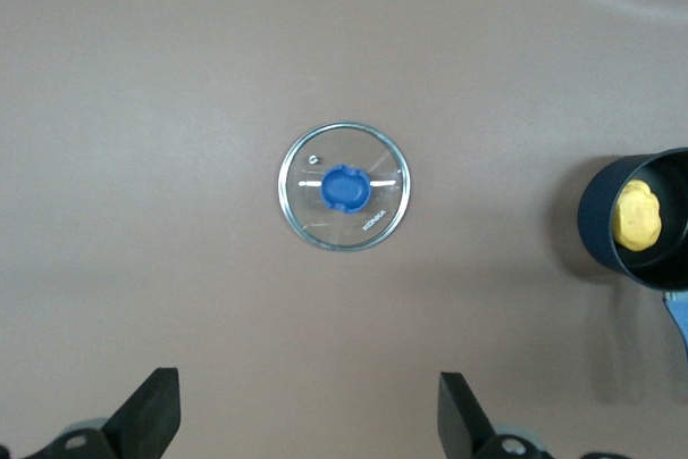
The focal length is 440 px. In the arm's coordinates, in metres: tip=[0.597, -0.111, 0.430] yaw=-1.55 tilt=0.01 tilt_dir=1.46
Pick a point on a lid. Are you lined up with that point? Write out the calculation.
Lid: at (345, 174)
Where the gripper would land: (332, 248)
Error right in the image: about 0.019 m
Error up in the image: about 0.099 m
Image right, in the arm's axes = (cos(yaw), sin(yaw)) = (cos(-1.55), sin(-1.55)) = (0.021, -1.000)
Image up, in the arm's axes = (-sin(yaw), cos(yaw)) = (1.000, 0.021)
Move = error right * image right + error up * image up = 0.019 * (0.021, -1.000) + 0.099 * (1.000, 0.021) = (0.099, -0.017) m
New position = tip + move = (0.597, -0.111) + (0.099, -0.017) = (0.696, -0.128) m
Distance to move = sqrt(0.099^2 + (-0.017)^2) = 0.100 m
Lined up (within 0.02 m)? 0.100 >= 0.02, so no
